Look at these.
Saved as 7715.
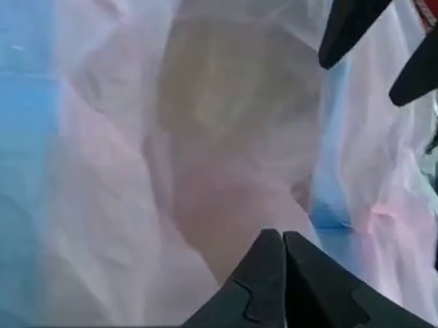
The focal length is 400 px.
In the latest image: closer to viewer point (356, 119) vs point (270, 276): Point (270, 276).
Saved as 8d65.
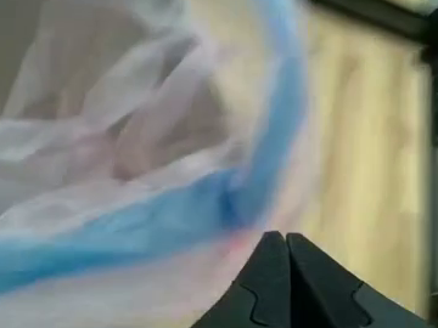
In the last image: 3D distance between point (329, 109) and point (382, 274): 22.3 cm.
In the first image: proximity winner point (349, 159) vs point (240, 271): Point (240, 271).
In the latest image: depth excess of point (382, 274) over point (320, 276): 35.4 cm.
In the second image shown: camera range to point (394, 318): 5.7 cm.
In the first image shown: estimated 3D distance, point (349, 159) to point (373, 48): 5.6 cm.
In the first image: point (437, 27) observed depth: 17.1 cm.
